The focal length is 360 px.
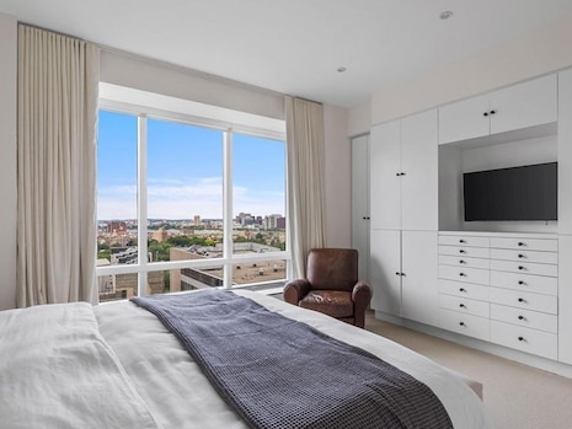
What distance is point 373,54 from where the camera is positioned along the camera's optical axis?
3343 mm

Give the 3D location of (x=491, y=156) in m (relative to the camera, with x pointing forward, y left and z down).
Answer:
(3.55, -2.13, -0.59)

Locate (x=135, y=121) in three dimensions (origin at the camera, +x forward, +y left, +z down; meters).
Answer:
(3.97, 1.57, -0.98)

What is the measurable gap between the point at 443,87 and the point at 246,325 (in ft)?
9.99

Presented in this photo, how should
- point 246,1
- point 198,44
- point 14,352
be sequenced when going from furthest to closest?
1. point 198,44
2. point 246,1
3. point 14,352

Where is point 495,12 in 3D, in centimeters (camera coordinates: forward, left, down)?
(261, -158, -151)

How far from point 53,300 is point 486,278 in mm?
3691

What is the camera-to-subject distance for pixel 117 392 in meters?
1.11

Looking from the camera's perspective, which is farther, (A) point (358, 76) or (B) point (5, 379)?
(A) point (358, 76)

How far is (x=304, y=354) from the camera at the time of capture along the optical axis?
4.84 ft

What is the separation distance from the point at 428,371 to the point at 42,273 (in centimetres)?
297

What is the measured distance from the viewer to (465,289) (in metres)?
3.32

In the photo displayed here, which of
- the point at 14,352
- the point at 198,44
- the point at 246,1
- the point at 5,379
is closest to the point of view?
the point at 5,379

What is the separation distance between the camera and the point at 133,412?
3.32 ft

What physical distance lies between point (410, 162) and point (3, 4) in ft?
12.1

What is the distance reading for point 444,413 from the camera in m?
1.14

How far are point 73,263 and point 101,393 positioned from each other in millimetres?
2378

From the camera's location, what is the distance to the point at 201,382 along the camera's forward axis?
1257 mm

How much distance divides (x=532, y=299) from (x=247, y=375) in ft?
8.79

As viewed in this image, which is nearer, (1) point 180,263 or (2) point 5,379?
(2) point 5,379

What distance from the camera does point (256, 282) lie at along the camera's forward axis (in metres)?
4.68

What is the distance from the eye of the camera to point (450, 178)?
3.70m

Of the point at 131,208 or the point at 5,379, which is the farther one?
the point at 131,208
